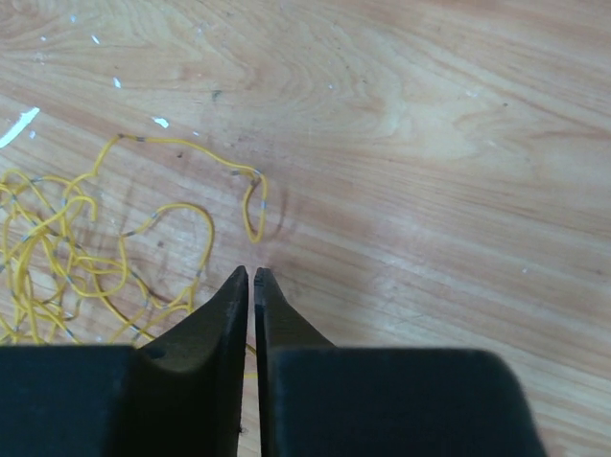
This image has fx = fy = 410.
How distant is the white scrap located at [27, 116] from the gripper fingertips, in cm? approx. 13 cm
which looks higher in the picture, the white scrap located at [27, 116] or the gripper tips the white scrap located at [27, 116]
